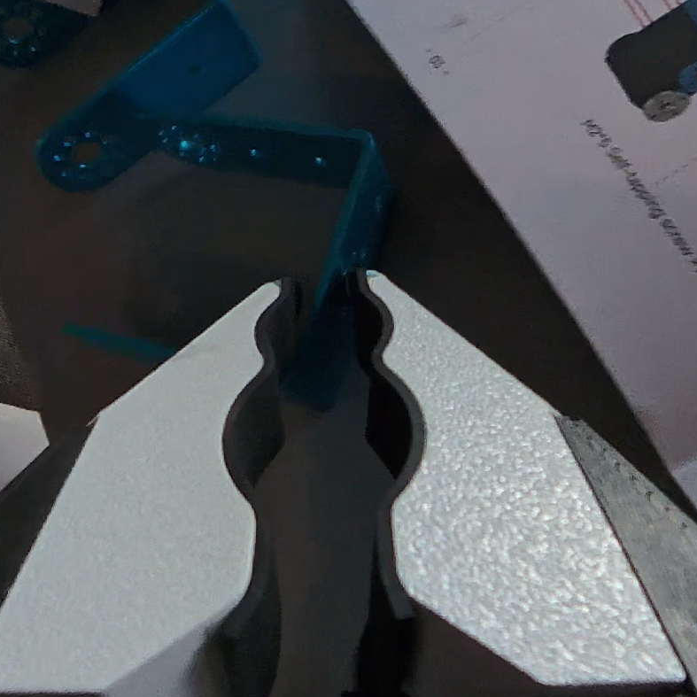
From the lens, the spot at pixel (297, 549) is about 15.4 cm away.
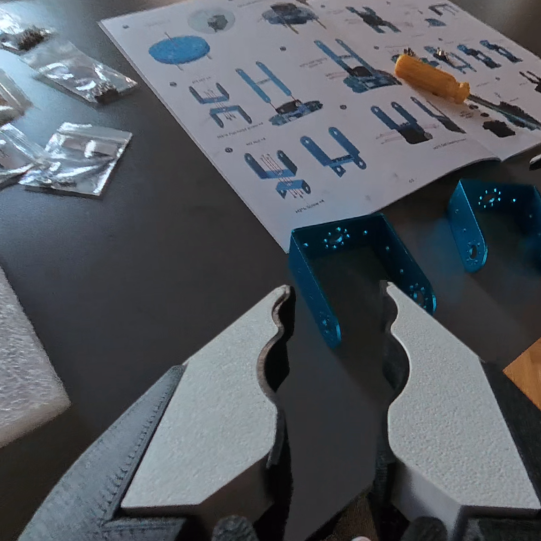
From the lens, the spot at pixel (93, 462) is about 7.4 cm away.
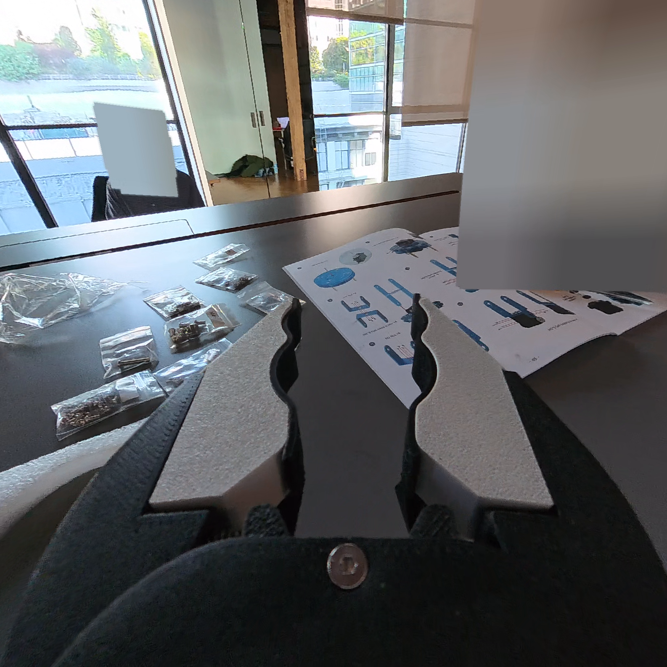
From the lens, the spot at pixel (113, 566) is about 5.7 cm away.
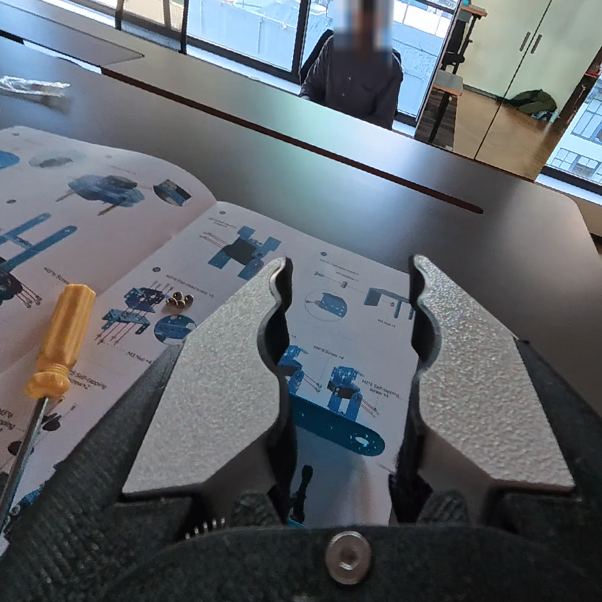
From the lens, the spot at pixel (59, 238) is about 27.4 cm away.
